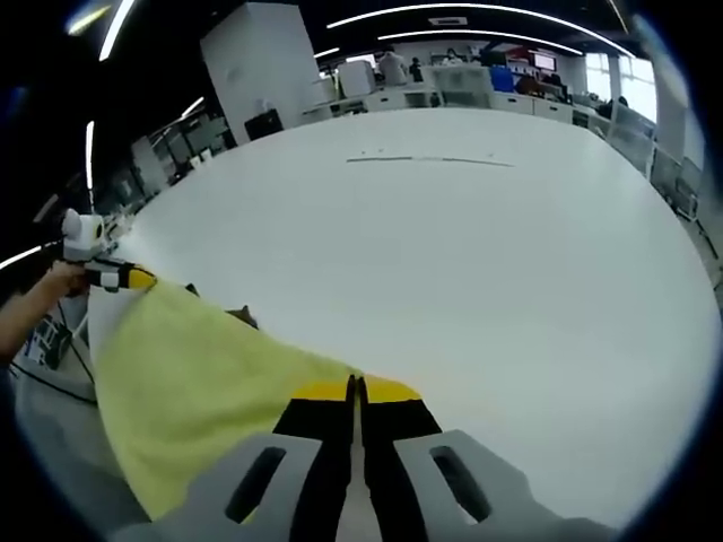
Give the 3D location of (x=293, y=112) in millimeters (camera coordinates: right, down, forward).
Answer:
(-757, -1846, 2263)

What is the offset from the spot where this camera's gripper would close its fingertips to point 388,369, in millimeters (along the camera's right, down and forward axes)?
(7, 5, 8)

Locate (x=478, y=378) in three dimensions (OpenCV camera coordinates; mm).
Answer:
(70, 63, 116)

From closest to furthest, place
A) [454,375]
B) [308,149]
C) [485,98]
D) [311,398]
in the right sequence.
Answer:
[311,398] → [454,375] → [308,149] → [485,98]

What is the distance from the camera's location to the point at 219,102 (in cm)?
221.6

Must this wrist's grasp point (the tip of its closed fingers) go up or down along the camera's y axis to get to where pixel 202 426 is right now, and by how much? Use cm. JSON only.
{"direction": "down", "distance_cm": 5.1}

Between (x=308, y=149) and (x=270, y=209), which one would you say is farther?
(x=308, y=149)

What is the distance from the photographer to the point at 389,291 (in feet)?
0.587

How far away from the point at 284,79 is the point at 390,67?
1780mm

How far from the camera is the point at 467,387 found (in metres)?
0.114

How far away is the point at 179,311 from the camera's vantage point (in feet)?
0.696

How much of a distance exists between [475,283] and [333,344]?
111 mm

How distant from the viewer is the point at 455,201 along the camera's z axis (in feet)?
0.801

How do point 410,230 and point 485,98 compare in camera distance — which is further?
point 485,98

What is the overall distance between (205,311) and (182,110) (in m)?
6.758

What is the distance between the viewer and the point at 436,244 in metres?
0.203

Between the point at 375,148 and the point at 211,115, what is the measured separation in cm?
354.3

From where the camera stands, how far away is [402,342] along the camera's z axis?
14.7 cm

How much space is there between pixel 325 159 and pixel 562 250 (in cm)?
44.2

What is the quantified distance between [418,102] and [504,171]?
2179mm

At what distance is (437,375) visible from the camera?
12.5 cm

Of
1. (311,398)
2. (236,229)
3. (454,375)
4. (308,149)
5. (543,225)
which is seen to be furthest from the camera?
(308,149)

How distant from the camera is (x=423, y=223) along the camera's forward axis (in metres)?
0.229

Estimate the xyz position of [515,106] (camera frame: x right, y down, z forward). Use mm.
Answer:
(1287, -1345, 1281)

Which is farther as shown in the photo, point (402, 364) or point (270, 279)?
point (270, 279)

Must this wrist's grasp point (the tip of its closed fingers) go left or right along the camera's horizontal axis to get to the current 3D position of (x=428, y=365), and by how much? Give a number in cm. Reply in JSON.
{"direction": "right", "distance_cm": 3.1}

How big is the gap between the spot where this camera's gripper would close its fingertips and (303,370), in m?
0.044
